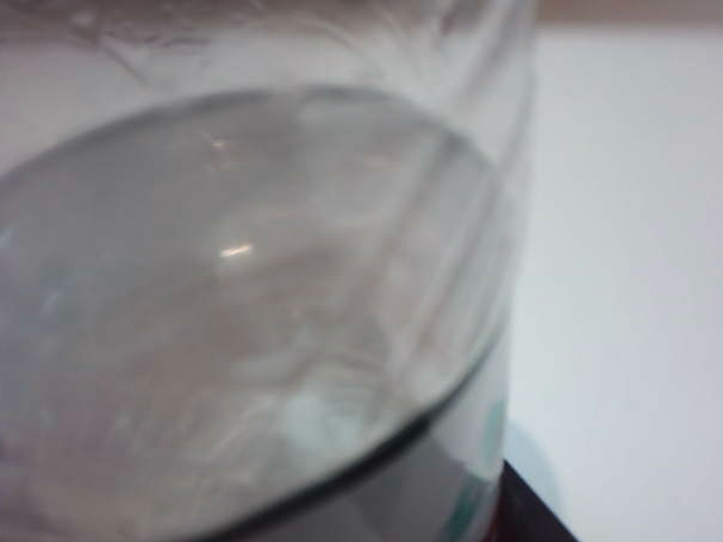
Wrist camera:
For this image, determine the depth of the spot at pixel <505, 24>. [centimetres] 40.4 cm.
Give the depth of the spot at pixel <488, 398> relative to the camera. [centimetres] The spot at pixel <488, 398> sits about 18.7 cm away.
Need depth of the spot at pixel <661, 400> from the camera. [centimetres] Roughly 17.5 cm.
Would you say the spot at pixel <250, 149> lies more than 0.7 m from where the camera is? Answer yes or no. No.
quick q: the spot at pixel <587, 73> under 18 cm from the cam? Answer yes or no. No.
